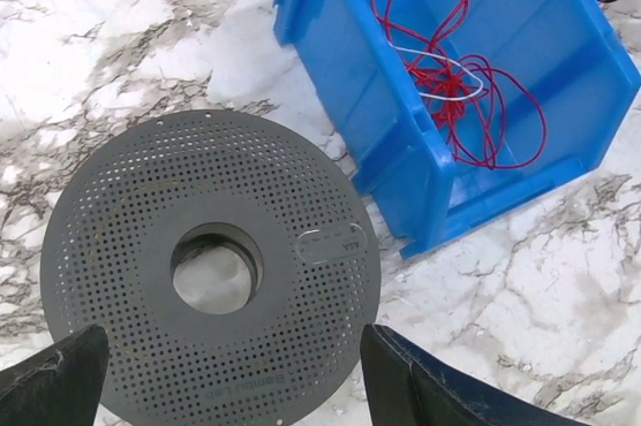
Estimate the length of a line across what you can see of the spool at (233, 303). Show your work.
True size ≈ 19.8 cm
Edge pixels: (114, 139), (311, 411)
Size in pixels = √((311 - 114)² + (411 - 139)²) = 336 px
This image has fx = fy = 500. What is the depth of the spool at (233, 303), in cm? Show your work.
Distance from the camera = focal length · true size / size in pixels = 500 · 19.8 / 336 = 29.5 cm
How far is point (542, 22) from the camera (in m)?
0.334
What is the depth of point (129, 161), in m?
0.297
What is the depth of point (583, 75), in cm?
32.2
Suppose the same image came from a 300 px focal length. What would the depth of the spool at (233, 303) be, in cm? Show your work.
Distance from the camera = focal length · true size / size in pixels = 300 · 19.8 / 336 = 17.7 cm
